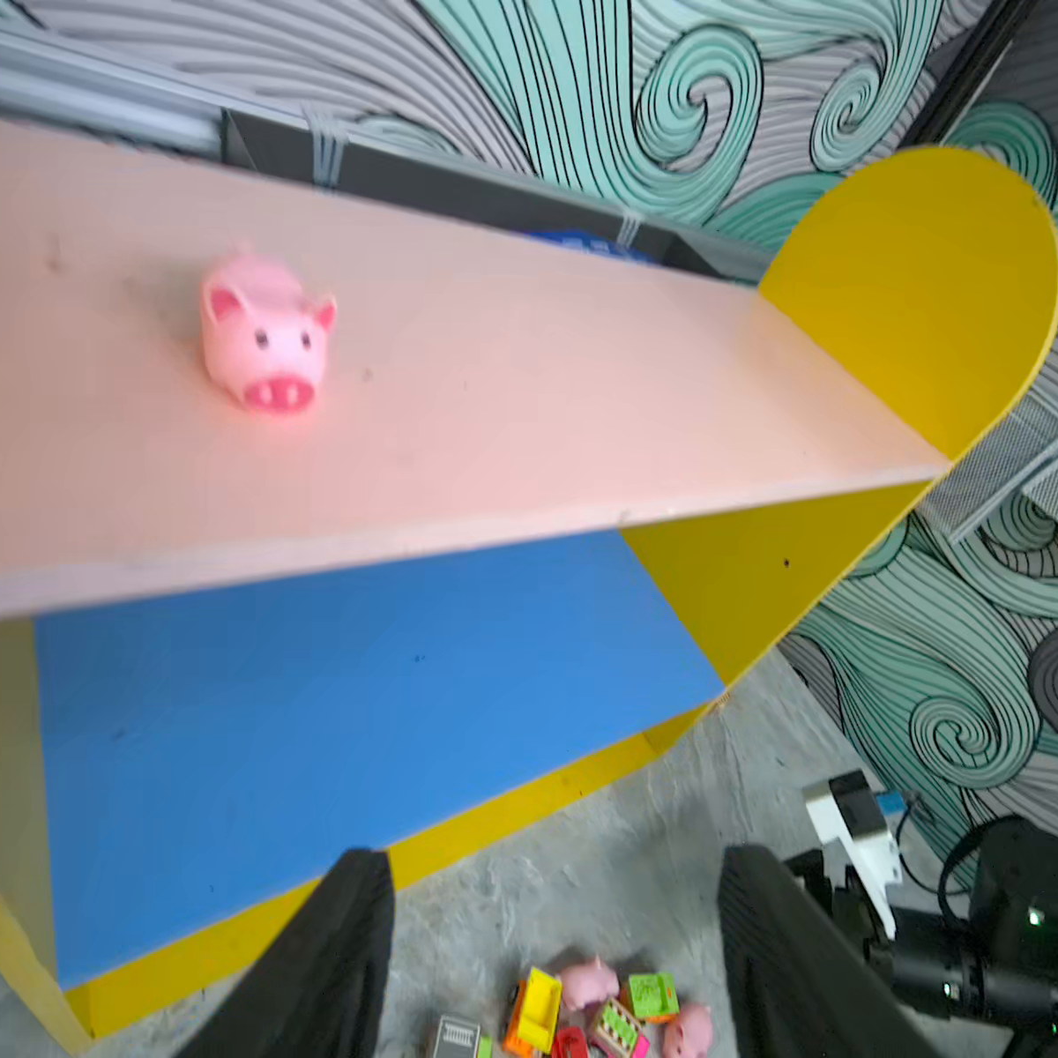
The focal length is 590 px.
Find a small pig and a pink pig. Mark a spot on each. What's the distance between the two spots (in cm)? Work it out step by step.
Small pig: at (586, 982), depth ≈ 45.5 cm
Pink pig: at (263, 324), depth ≈ 15.2 cm
Offset across the image ≈ 38.2 cm
Depth offset = 45.5 - 15.2 = 30.3 cm
Distance = √(offset across the image² + depth offset²) = √(38.2² + 30.3²) = 48.8 cm
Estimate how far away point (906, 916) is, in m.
0.40
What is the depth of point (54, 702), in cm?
33.5
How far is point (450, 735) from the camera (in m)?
0.41
